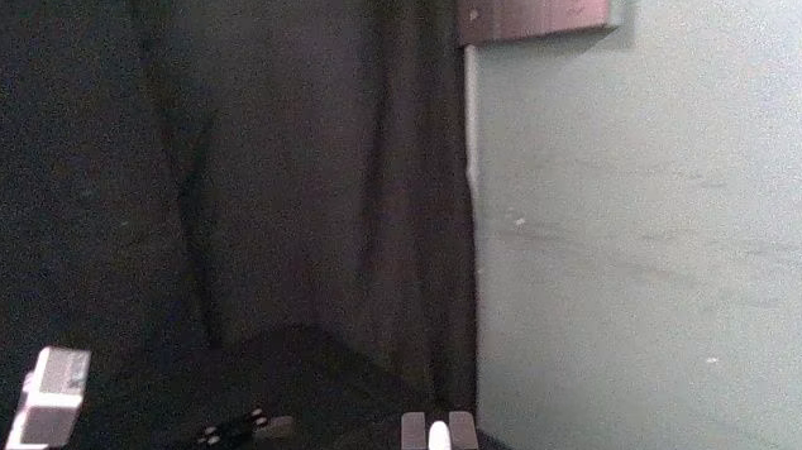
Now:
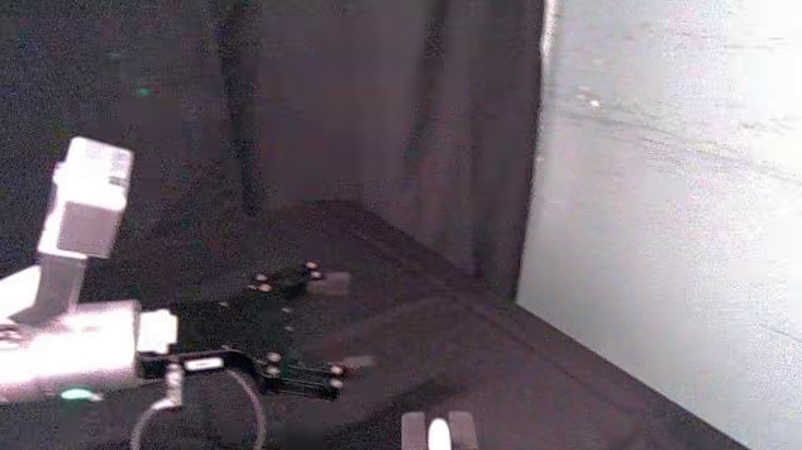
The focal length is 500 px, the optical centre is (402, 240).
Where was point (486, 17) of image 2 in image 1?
[417, 154]
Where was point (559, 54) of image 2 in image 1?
[485, 182]
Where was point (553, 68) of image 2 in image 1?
[481, 193]
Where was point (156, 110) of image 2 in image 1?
[121, 262]
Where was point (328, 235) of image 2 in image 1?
[286, 363]
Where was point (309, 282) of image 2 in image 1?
[254, 429]
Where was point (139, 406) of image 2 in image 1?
out of view
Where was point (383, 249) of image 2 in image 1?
[338, 373]
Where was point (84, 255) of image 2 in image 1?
[45, 445]
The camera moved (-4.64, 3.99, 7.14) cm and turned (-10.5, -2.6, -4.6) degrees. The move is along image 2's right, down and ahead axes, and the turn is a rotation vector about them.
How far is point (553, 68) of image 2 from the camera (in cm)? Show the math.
In image 1: (481, 193)
Lens distortion: small
With the camera's turn undone = (481, 193) rotated by (10.5, 2.6, 4.6) degrees = (515, 105)
Shift in x = 515 − 553 = -38 px
Pixels from centre = 515 − 402 = 113 px
Depth = (focal length × move right − pixels from centre × move ahead) / shift = (500 × (-4.64) − 113 × 7.14) / (-38) = (-2320 − 806.82) / (-38) = -3126.82 / (-38) = 82.3 cm
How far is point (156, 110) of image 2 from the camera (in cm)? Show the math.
In image 1: (121, 262)
Lens distortion: small
With the camera's turn undone = (121, 262) rotated by (10.5, 2.6, 4.6) degrees = (150, 149)
Shift in y = 149 − 110 = 39 px
Pixels from centre = 149 − 240 = -91 px
Depth = (focal length × move down − pixels from centre × move ahead) / shift = (500 × 3.99 − (-91) × 7.14) / 39 = (1995 − (-649.74)) / 39 = 2644.74 / 39 = 67.8 cm
